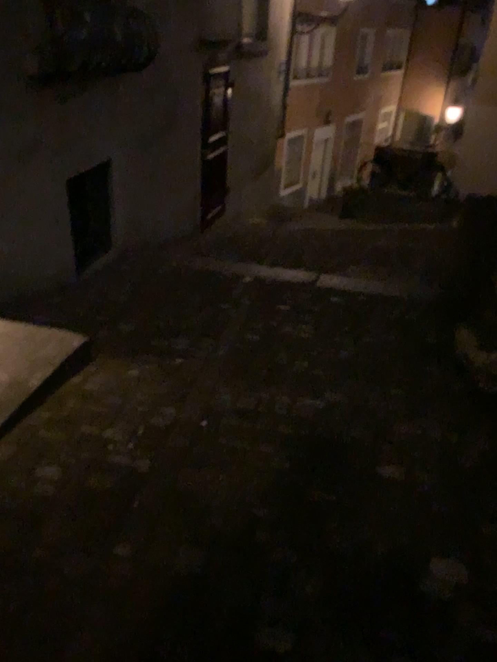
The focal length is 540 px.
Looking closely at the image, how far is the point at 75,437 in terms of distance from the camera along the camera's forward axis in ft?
6.68

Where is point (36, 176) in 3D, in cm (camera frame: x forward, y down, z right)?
(316, -87, -123)

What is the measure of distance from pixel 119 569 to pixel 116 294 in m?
2.41

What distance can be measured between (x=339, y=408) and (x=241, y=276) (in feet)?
7.00

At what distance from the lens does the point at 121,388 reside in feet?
8.00

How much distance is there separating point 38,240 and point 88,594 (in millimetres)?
2385

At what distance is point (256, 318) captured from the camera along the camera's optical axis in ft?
11.5

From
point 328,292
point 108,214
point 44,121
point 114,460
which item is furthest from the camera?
point 108,214

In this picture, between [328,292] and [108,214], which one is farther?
[108,214]

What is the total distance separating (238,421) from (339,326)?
1404 mm

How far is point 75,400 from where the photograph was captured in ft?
7.42

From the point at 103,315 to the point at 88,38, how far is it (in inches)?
62.2

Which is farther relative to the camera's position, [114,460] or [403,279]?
[403,279]

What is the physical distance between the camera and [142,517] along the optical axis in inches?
66.6

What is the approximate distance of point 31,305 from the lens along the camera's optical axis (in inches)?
127

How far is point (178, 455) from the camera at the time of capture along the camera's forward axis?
201cm

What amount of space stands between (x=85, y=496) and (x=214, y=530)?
1.43 ft

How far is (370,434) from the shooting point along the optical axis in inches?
89.3

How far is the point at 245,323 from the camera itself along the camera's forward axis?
11.1 feet

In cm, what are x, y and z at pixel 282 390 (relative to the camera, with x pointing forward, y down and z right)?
(257, 32, 16)

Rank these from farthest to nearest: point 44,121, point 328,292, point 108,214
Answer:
point 108,214 → point 328,292 → point 44,121

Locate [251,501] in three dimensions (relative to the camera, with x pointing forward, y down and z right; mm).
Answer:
(1808, 595, 12)
